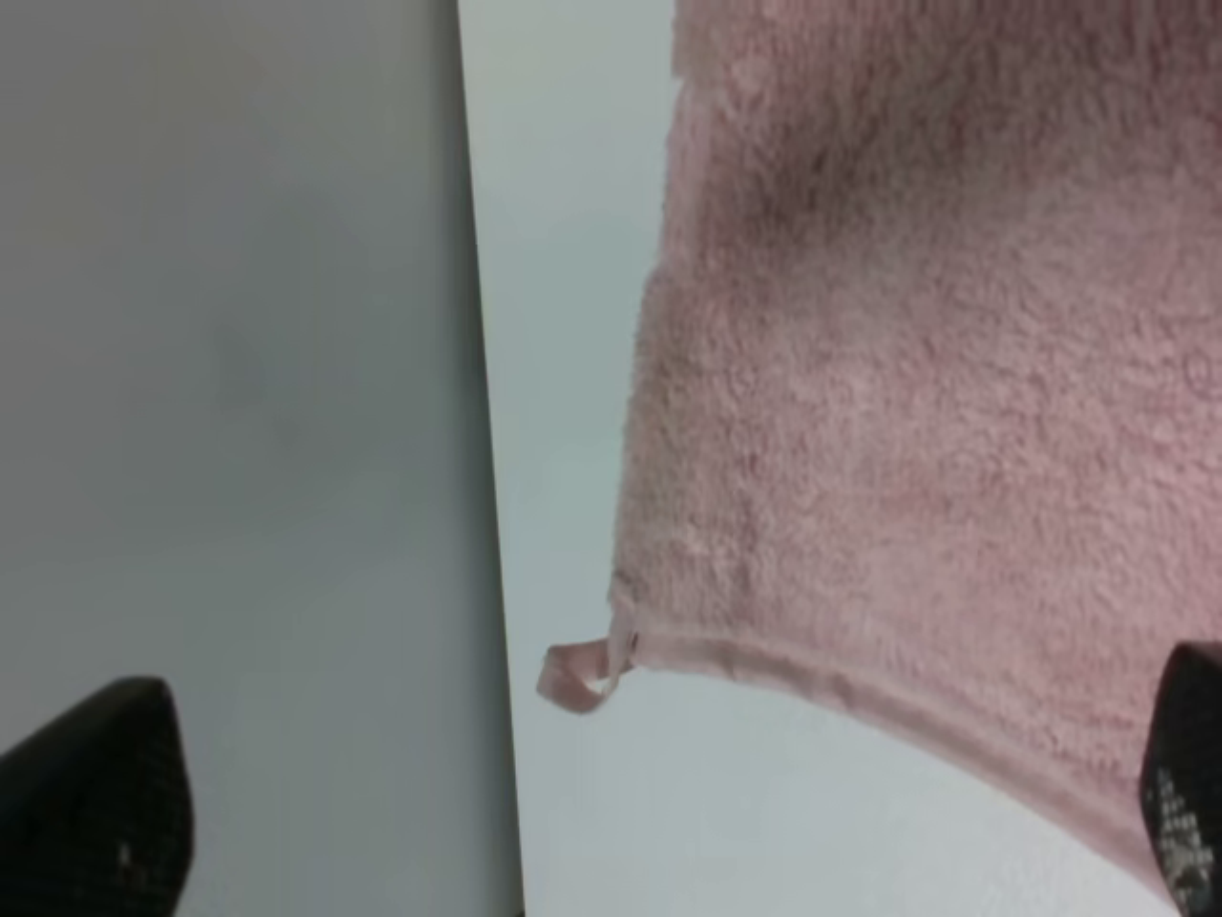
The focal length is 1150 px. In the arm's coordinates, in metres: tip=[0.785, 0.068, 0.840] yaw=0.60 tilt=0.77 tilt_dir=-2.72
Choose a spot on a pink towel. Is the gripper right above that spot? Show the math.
Pink towel: pixel (923, 495)
Where the gripper would land: (928, 595)
Offset right in the image: about -0.001 m
Offset up in the image: about 0.014 m
Image right, in the arm's axes = (cos(yaw), sin(yaw)) = (cos(0.60), sin(0.60)) = (0.825, 0.565)
Image up, in the arm's axes = (-sin(yaw), cos(yaw)) = (-0.565, 0.825)
Move = offset right * image right + offset up * image up = -0.001 * (0.825, 0.565) + 0.014 * (-0.565, 0.825) = (-0.009, 0.011) m
Goal = tip + move = (0.785, 0.068) + (-0.009, 0.011) = (0.776, 0.079) m
Length of the move = sqrt((-0.009)^2 + 0.011^2) = 0.014 m
Lined up (within 0.02 m)? 0.014 < 0.02, so yes
